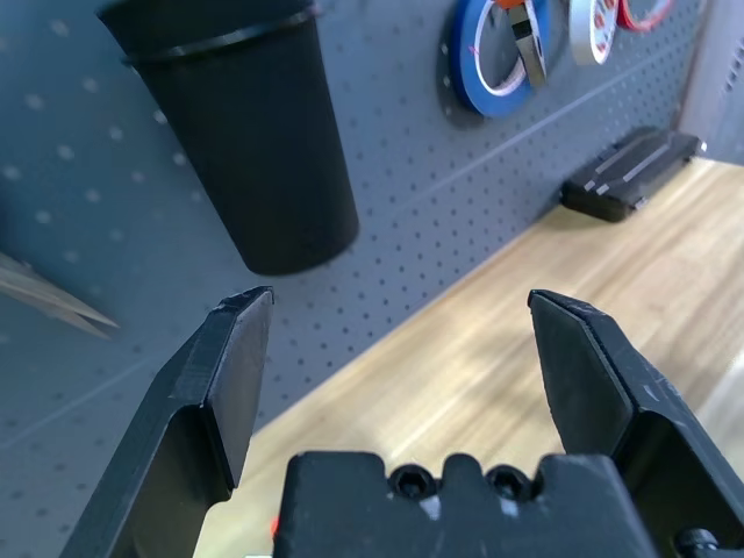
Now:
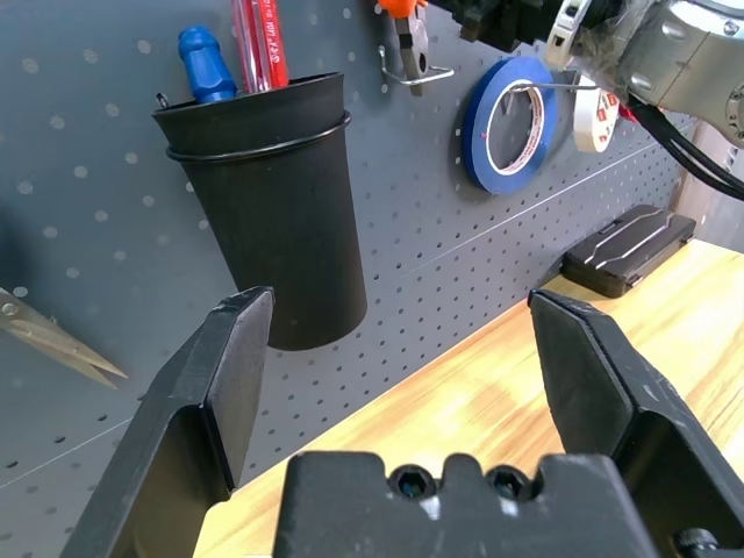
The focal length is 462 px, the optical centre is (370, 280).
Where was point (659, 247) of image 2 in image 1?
[662, 167]
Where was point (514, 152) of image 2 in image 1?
[506, 70]
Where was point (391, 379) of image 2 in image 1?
[394, 320]
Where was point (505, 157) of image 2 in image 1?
[496, 76]
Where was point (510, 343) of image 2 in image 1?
[515, 275]
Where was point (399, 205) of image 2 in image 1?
[387, 132]
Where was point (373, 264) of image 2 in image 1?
[366, 198]
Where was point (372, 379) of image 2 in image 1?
[374, 321]
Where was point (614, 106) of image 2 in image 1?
[611, 10]
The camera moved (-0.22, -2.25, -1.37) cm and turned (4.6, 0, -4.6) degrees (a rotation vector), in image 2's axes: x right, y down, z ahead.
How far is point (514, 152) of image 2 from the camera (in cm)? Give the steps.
Match in image 1: (506, 70)
Lens distortion: small
Corrected for the turn = (506, 70) rotated by (-4.6, 0, 4.6) degrees = (516, 124)
Disparity in y = 124 - 152 = -28 px
Pixels from centre = 124 - 280 = -156 px
Depth = (focal length * move down - pixels from centre * move ahead) / disparity = (462 * (-2.25) - (-156) * (-1.37)) / (-28) = (-1039.5 - 213.72) / (-28) = -1253.22 / (-28) = 44.8 cm
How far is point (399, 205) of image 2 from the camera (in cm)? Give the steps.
Match in image 1: (387, 132)
Lens distortion: small
Corrected for the turn = (387, 132) rotated by (-4.6, 0, 4.6) degrees = (397, 174)
Disparity in y = 174 - 205 = -31 px
Pixels from centre = 174 - 280 = -106 px
Depth = (focal length * move down - pixels from centre * move ahead) / disparity = (462 * (-2.25) - (-106) * (-1.37)) / (-31) = (-1039.5 - 145.22) / (-31) = -1184.72 / (-31) = 38.2 cm
